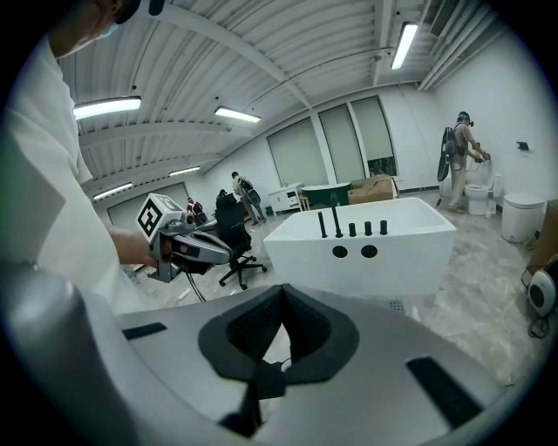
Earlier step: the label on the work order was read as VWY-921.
1. Please tell me whether the bathtub at column 366, row 249 or the surface at column 369, row 135 is farther from the camera.
The surface at column 369, row 135
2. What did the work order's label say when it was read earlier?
VWY-921
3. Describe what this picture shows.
A fisheye view over a gripper shows a bright room with several people, a white tub, a black office chair, and a person bending over a toilet on the right.
4. Estimate the real-world distance between the bathtub at column 366, row 249 and the surface at column 222, row 280.
~5.5 feet
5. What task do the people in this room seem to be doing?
Possibly practising bathroom tasks with hand-held grippers
6. 2 feet: is the surface at column 275, row 280 farther than that from the camera? (yes/no)
Yes
